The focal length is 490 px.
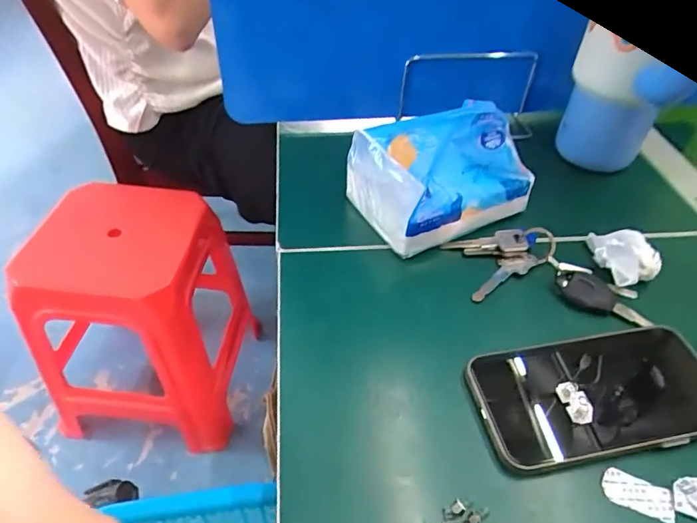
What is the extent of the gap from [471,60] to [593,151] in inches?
6.28

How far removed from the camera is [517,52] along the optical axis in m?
0.52

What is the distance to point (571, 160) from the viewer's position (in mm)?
520

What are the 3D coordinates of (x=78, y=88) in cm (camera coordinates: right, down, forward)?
(-46.6, -29.9, 83.9)

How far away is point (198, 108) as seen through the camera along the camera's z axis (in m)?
0.83

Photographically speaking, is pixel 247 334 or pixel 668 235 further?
pixel 247 334

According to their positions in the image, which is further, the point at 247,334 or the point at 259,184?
the point at 247,334

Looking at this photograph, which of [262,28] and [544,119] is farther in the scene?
[544,119]

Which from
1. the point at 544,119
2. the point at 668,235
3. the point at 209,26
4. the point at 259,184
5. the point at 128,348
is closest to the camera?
the point at 668,235

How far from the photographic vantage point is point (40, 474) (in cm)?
25.2

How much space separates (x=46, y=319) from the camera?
2.542 feet

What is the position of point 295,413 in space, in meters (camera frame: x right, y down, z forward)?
(-0.033, 0.096, 0.306)

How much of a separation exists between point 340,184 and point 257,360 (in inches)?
29.81

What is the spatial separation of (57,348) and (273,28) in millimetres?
699

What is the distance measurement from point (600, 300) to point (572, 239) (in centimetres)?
8.1

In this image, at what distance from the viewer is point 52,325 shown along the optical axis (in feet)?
2.57

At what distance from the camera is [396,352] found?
0.34m

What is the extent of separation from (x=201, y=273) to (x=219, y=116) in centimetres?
40.6

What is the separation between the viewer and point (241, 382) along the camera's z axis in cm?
109.3

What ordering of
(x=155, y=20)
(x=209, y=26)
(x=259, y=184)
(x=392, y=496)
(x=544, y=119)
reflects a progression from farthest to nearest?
(x=259, y=184) > (x=209, y=26) > (x=155, y=20) > (x=544, y=119) > (x=392, y=496)

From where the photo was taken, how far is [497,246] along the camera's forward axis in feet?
1.33

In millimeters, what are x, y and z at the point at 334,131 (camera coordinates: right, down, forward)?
(-16, -150, 561)

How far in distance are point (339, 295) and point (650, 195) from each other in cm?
34.6
